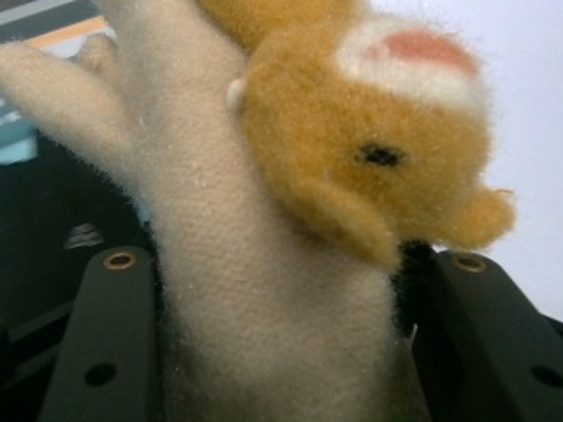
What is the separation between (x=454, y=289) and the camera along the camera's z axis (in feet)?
0.23

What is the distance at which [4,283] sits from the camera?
7.88 inches

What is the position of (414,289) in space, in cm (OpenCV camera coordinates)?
(2.8, 1.7, 8.3)

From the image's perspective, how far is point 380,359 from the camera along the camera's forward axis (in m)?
0.07

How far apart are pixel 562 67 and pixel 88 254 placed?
0.35 meters

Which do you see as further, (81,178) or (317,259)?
(81,178)

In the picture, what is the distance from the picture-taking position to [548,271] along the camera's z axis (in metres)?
0.25

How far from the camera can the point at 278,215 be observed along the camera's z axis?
70 millimetres

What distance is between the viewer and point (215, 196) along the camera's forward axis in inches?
2.76

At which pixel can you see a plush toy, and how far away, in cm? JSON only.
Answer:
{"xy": [271, 264], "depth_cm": 6.9}

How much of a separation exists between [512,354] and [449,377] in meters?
0.01

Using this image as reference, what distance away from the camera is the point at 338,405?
71 millimetres

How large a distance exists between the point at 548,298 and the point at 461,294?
0.22 m

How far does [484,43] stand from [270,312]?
12.64 inches

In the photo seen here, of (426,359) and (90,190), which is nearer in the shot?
(426,359)

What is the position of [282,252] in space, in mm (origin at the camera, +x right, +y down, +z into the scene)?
(0, 8, 70)

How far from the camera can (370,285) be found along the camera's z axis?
0.07 meters
